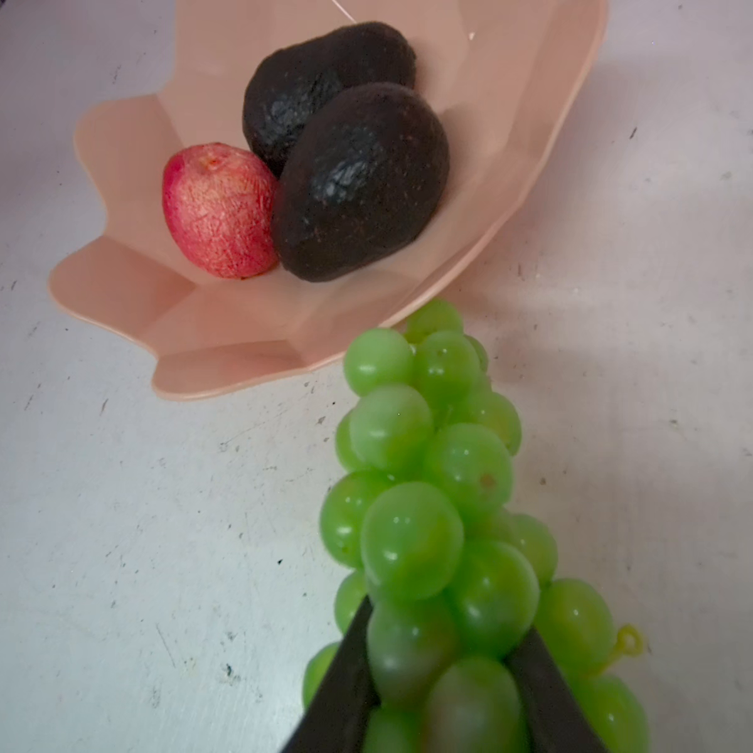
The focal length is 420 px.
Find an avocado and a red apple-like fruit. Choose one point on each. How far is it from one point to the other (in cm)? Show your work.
Avocado: at (363, 53), depth ≈ 20.1 cm
Red apple-like fruit: at (216, 197), depth ≈ 18.8 cm
Offset across the image ≈ 9.4 cm
Depth offset = 20.1 - 18.8 = 1.3 cm
Total distance = √(offset across the image² + depth offset²) = √(9.4² + 1.3²) = 9.5 cm
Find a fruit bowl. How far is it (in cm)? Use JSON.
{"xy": [229, 336], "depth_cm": 19.1}
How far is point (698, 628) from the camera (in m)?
0.134
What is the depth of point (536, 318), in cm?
18.4
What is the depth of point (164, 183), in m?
0.195
